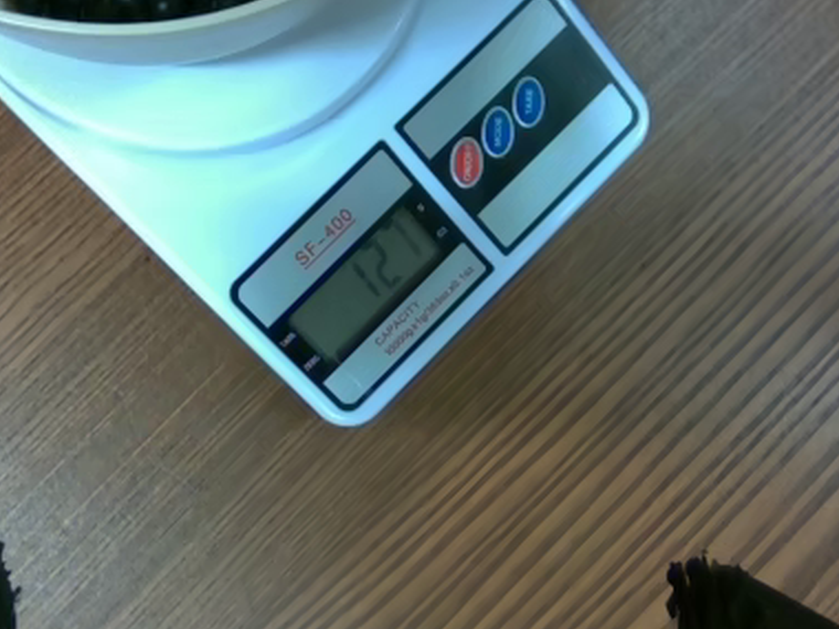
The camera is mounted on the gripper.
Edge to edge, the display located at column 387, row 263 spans 21 millimeters.
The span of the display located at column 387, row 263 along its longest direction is 52 millimeters.
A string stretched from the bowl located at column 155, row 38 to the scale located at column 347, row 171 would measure 92 millimeters.
